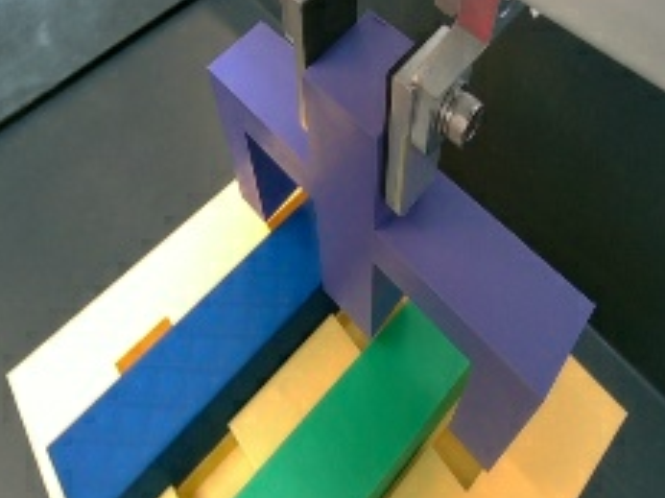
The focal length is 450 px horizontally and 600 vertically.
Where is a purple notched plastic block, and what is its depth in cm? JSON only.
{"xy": [499, 300], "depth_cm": 13.7}
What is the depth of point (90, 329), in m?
0.25
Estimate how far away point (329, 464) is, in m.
0.19
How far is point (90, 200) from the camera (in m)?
0.36
